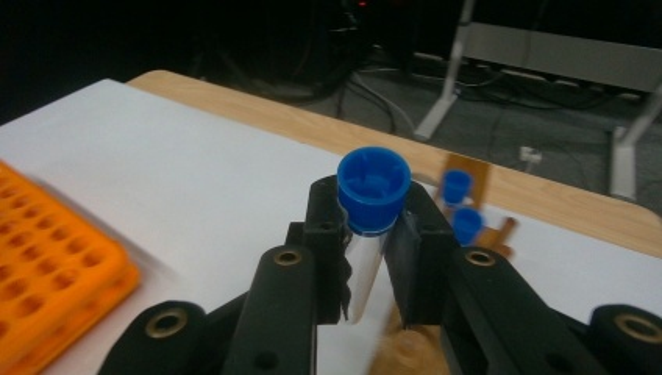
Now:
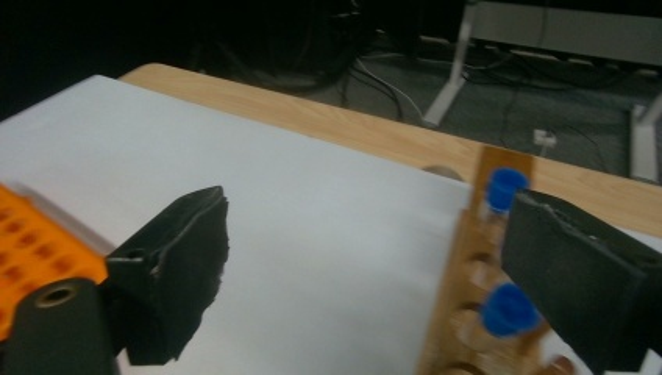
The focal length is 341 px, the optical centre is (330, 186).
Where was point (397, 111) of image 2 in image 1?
[390, 124]
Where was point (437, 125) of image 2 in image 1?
[429, 139]
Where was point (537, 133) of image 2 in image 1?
[524, 150]
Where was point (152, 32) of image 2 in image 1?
[155, 38]
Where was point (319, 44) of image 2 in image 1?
[317, 57]
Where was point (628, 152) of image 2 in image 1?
[609, 171]
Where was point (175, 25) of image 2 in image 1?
[178, 33]
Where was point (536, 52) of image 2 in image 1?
[525, 72]
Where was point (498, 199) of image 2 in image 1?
[450, 195]
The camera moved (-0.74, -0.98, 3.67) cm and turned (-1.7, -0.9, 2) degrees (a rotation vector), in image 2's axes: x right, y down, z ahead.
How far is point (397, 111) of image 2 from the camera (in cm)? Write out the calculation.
Match in image 1: (390, 124)
Lens distortion: small
Corrected for the turn = (390, 124) rotated by (1.7, 0.9, -2) degrees = (394, 111)
Disparity in x = 394 − 397 = -3 px, too small to triangulate
Estimated depth ≈ 153.8 cm
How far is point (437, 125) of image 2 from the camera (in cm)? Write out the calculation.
Match in image 1: (429, 139)
Lens distortion: small
Corrected for the turn = (429, 139) rotated by (1.7, 0.9, -2) degrees = (433, 125)
Disparity in x = 433 − 437 = -4 px, too small to triangulate
Estimated depth ≈ 142.0 cm
